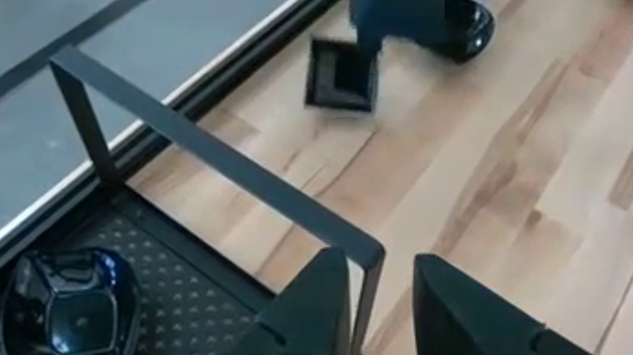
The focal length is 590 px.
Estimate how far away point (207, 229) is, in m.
0.449
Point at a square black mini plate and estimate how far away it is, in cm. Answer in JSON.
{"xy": [341, 70], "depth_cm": 53.6}
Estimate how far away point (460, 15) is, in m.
0.566
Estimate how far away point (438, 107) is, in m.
0.532
